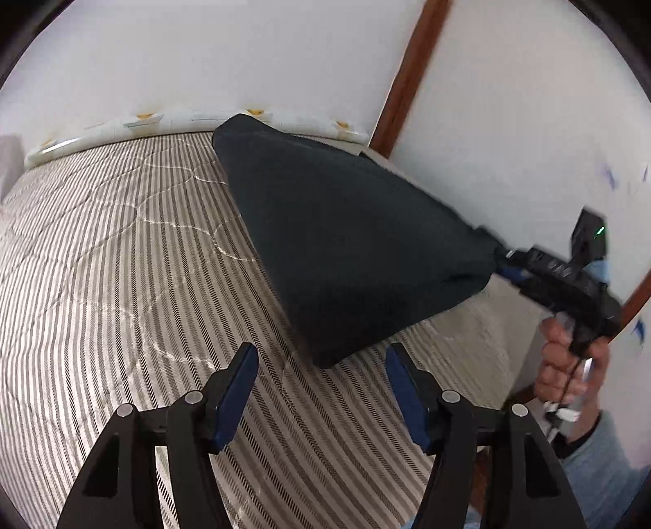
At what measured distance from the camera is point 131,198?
0.212 metres

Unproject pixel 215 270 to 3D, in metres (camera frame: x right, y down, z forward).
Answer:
(-0.084, 0.004, 0.181)

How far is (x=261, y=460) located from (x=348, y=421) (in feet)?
0.185

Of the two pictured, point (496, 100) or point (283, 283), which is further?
point (496, 100)

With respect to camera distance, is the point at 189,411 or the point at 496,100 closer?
the point at 189,411

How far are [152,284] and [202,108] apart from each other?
0.451m

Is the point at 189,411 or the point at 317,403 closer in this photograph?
the point at 189,411

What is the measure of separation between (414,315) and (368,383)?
0.244 feet

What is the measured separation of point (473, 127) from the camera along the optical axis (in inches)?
19.88

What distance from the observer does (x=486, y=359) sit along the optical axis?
0.650 feet

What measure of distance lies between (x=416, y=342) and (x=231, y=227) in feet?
0.635

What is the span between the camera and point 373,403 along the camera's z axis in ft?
0.459

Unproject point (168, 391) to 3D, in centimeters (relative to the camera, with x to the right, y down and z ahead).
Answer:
(-8.7, 6.9, 10.6)

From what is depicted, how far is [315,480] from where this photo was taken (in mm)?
96

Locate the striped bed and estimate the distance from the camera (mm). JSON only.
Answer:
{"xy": [121, 265], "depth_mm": 152}

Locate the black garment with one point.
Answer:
(346,244)

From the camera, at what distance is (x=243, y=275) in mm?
186

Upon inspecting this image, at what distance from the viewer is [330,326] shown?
0.527 feet

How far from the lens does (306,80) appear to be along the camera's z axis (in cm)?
49.4
